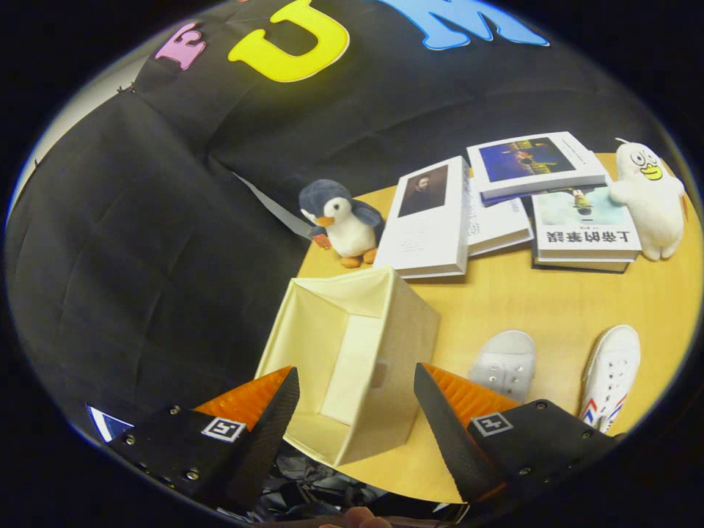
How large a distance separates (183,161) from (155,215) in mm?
272

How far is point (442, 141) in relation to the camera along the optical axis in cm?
49.5

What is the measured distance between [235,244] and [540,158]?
1.026 meters

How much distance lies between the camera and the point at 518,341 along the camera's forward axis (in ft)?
0.839

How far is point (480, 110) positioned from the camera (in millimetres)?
365

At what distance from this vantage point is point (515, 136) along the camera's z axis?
1.266ft

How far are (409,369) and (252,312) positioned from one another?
0.848 metres

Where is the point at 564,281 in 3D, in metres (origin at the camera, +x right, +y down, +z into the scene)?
(0.315, 0.025, 0.254)

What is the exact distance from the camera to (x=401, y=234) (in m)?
0.432

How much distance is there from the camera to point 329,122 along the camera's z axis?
0.536 meters

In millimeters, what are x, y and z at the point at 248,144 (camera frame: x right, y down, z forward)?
(-348, -464, 667)

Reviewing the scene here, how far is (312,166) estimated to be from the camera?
2.350 feet

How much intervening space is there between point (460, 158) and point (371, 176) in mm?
323

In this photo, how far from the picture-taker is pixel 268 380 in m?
0.115

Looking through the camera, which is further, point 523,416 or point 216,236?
point 216,236

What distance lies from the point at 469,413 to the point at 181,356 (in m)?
1.013

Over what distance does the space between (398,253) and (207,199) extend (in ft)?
2.711

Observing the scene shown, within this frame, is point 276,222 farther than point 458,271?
Yes

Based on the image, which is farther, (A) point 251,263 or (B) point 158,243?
(A) point 251,263

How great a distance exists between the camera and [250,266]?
951 millimetres

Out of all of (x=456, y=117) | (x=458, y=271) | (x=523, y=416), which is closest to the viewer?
(x=523, y=416)

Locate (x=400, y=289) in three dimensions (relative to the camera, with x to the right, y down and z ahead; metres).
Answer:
(0.052, 0.030, 0.250)

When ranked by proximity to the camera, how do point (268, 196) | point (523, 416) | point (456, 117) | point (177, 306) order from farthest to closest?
point (268, 196), point (177, 306), point (456, 117), point (523, 416)
